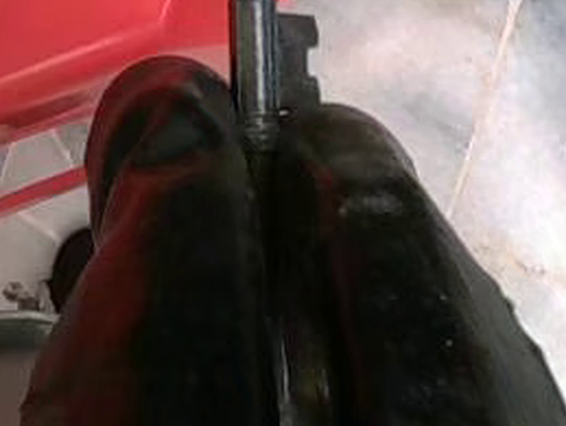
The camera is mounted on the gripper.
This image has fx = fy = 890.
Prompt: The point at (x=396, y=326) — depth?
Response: 2.4 in

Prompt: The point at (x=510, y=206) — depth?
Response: 26.2 in

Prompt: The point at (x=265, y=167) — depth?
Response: 3.5 in

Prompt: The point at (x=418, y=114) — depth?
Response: 25.8 in

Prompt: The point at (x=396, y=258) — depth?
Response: 2.5 in

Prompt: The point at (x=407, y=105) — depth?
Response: 25.8 in

